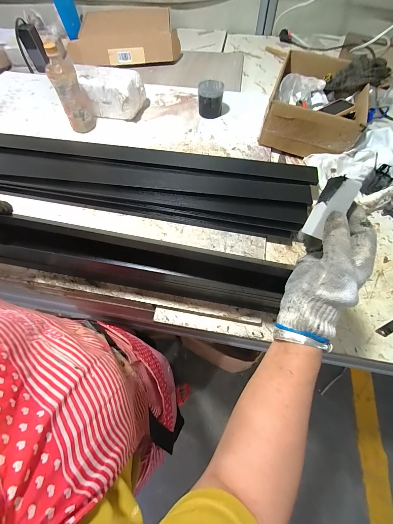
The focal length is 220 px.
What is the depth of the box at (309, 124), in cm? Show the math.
Endpoints: (329, 56), (302, 158)
Physical size ~ 31.6 cm
Size in pixels = sqrt((329 - 302)**2 + (158 - 56)**2) = 106 px
Distance = focal length * physical size / size in pixels = 220 * 31.6 / 106 = 65.6 cm
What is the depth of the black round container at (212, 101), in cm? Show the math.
Endpoints: (210, 79), (210, 119)
Physical size ~ 12.9 cm
Size in pixels = 119 - 79 = 40 px
Distance = focal length * physical size / size in pixels = 220 * 12.9 / 40 = 71.0 cm
